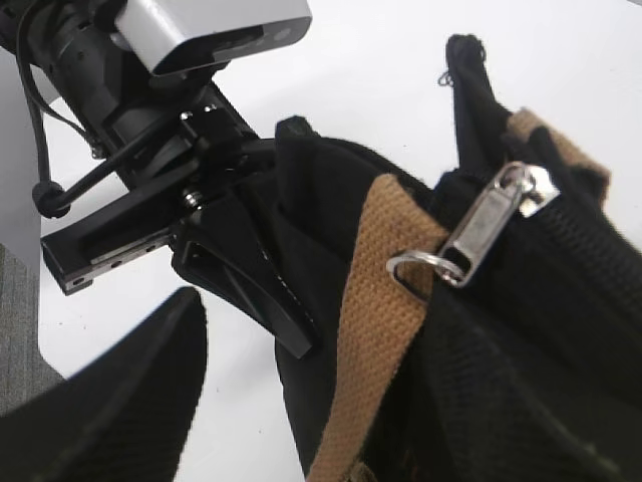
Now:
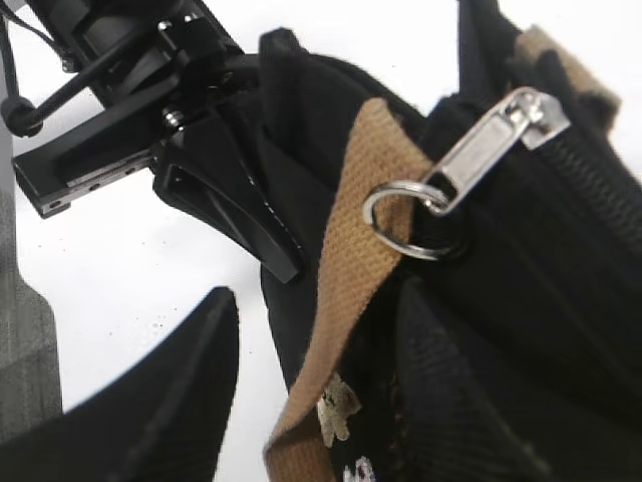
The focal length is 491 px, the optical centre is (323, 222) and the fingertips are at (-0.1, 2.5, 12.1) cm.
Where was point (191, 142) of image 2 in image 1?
[208, 220]
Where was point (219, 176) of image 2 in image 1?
[234, 251]
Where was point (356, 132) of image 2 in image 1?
[369, 204]
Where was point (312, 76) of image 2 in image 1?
[325, 157]
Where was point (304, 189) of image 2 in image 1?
[316, 262]
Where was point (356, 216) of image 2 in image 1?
[373, 282]
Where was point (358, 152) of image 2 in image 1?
[373, 222]
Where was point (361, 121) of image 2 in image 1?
[374, 194]
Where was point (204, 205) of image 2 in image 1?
[219, 280]
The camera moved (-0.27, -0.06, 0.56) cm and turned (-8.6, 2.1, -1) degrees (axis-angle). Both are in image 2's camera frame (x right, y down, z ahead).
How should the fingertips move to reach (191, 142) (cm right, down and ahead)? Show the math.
Match in image 1: (208, 220)
Lens distortion: small
Without the rotation = (208, 220) rotated by (8.6, -2.1, 1) degrees = (188, 143)
Shift in x = 188 - 191 = -3 px, too small to triangulate
Depth ≈ 20.3 cm
Right of the camera = (x - centre x) × depth / focal length = (191 - 323) × 20.3 / 491 = -5.5 cm
Down from the camera = (y - centre y) × depth / focal length = (142 - 222) × 20.3 / 491 = -3.3 cm
From the fingertips = (right, down, depth) - fingertips = (-5.5, -3.3, 20.3) - (-0.1, 2.5, 12.1) = (-5.4, -5.8, 8.2) cm
Between the fingers? no
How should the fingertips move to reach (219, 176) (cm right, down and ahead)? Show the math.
Match in image 1: (234, 251)
Lens distortion: small
Without the rotation = (234, 251) rotated by (8.6, -2.1, 1) degrees = (215, 175)
Shift in x = 215 - 219 = -4 px, too small to triangulate
Depth ≈ 20.6 cm
Right of the camera = (x - centre x) × depth / focal length = (219 - 323) × 20.6 / 491 = -4.4 cm
Down from the camera = (y - centre y) × depth / focal length = (176 - 222) × 20.6 / 491 = -1.9 cm
From the fingertips = (right, down, depth) - fingertips = (-4.4, -1.9, 20.6) - (-0.1, 2.5, 12.1) = (-4.3, -4.4, 8.5) cm
Between the fingers? no
